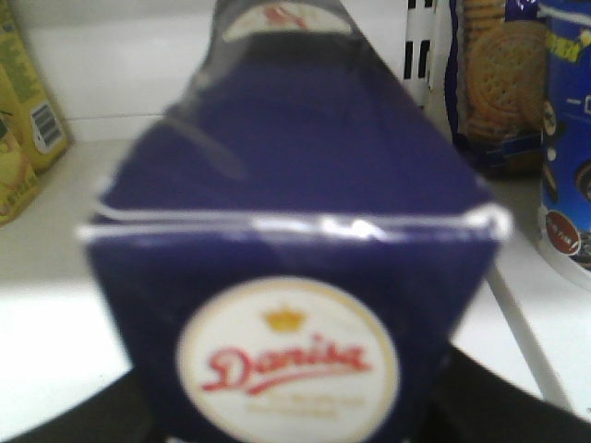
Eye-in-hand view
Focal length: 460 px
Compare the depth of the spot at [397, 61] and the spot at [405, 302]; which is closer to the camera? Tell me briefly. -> That's the spot at [405, 302].
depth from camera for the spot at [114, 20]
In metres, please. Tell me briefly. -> I'd say 0.319 m.
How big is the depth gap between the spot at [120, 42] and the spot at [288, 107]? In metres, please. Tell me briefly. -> 0.257 m.
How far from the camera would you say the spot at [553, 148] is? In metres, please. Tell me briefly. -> Looks like 0.174 m.
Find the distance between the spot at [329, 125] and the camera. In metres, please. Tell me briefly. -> That's 0.066 m.
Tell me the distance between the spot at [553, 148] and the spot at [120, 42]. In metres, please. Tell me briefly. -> My estimate is 0.286 m.
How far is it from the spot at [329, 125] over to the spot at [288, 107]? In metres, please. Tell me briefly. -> Around 0.008 m.
